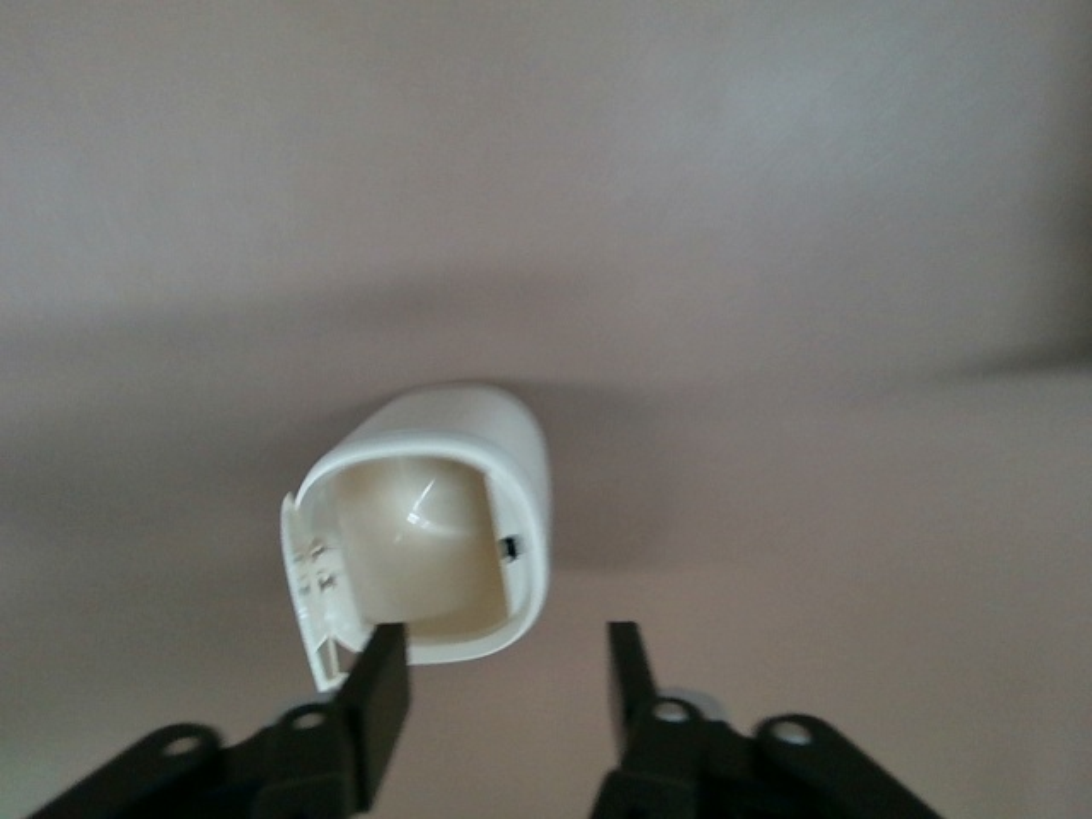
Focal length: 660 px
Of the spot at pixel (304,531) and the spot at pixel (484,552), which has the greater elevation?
The spot at pixel (304,531) is higher.
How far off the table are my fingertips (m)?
I'd estimate 0.305 m.
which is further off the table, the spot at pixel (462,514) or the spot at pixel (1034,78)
It's the spot at pixel (462,514).
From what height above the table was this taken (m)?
It's 0.435 m up.
